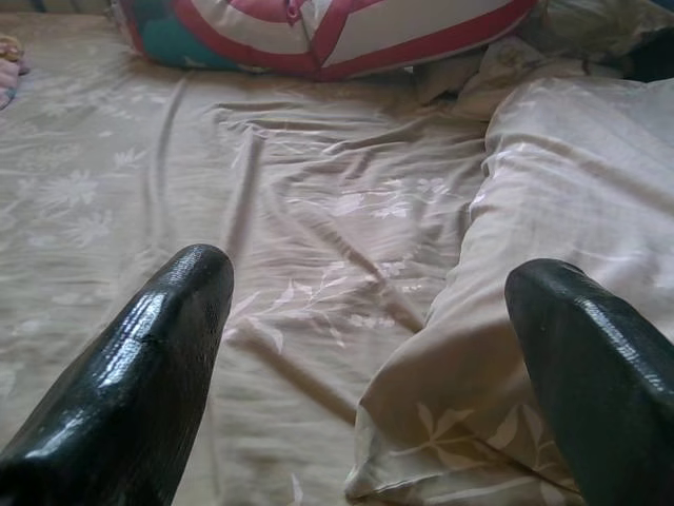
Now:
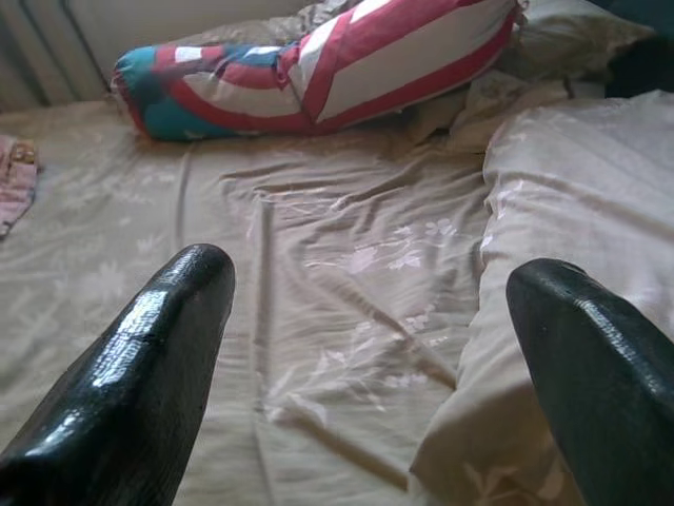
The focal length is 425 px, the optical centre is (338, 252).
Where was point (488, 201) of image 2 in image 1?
[485, 163]
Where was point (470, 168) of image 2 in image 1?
[473, 134]
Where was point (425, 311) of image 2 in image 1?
[403, 259]
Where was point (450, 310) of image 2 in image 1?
[429, 262]
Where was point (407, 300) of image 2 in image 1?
[386, 247]
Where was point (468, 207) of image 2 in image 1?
[464, 169]
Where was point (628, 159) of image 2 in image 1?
[636, 135]
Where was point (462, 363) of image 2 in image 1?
[433, 307]
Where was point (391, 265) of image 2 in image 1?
[376, 212]
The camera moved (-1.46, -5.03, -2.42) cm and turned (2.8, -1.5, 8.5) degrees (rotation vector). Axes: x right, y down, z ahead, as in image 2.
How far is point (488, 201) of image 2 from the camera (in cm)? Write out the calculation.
Same point in image 1: (485, 163)
Lens distortion: small
Without the rotation = (485, 163) rotated by (-2.8, 1.5, -8.5) degrees = (483, 162)
Disparity in y = 162 - 201 = -39 px
Pixels from centre = 162 - 252 = -90 px
Depth = (focal length * move down - pixels from centre * move ahead) / disparity = (425 * (-5.03) - (-90) * (-2.42)) / (-39) = (-2137.75 - 217.8) / (-39) = -2355.55 / (-39) = 60.4 cm
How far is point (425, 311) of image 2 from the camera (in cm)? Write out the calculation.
Same point in image 1: (403, 259)
Lens distortion: small
Without the rotation = (403, 259) rotated by (-2.8, 1.5, -8.5) degrees = (416, 269)
Disparity in y = 269 - 311 = -42 px
Pixels from centre = 269 - 252 = 17 px
Depth = (focal length * move down - pixels from centre * move ahead) / disparity = (425 * (-5.03) - 17 * (-2.42)) / (-42) = (-2137.75 - (-41.14)) / (-42) = -2096.61 / (-42) = 49.9 cm
